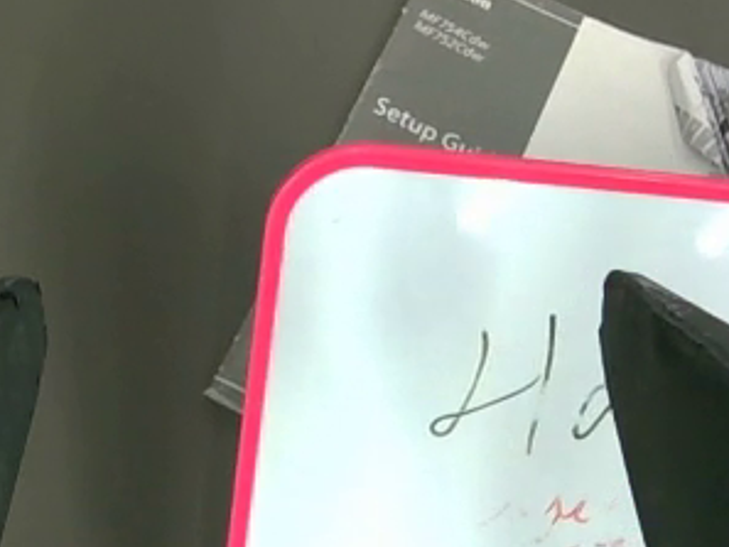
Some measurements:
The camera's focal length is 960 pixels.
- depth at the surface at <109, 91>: 45cm
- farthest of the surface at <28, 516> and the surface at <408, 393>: the surface at <28, 516>
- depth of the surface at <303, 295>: 27cm
